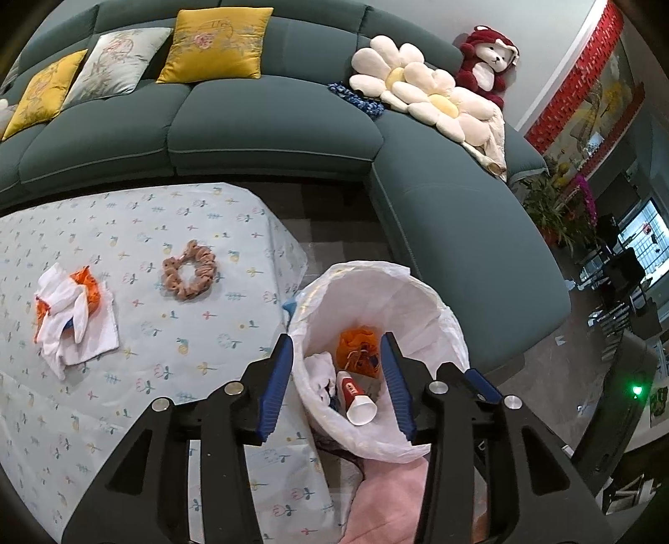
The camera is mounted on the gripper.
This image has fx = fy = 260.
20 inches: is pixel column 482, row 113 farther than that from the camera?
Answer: yes
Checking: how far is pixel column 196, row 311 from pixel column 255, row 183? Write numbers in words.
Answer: thirty-five inches
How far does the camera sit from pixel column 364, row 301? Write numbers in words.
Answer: sixteen inches
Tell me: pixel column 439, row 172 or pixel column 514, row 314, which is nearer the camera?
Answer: pixel column 514, row 314
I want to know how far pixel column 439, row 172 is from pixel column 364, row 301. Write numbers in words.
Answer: twenty-two inches
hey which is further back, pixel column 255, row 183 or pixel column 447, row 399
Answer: pixel column 255, row 183
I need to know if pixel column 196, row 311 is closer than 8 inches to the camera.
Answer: no
